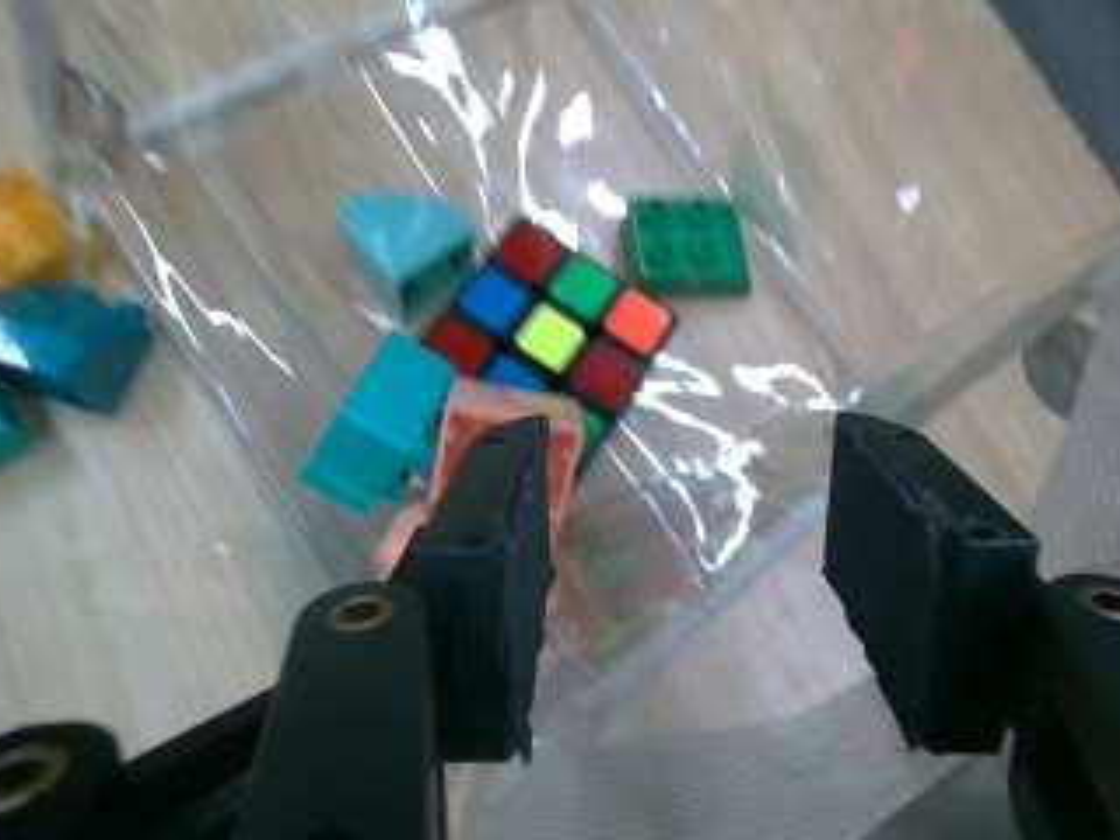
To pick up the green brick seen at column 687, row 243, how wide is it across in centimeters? 4 cm.
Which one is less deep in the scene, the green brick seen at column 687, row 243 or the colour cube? The colour cube.
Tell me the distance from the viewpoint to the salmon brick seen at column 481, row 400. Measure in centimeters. 18 cm.
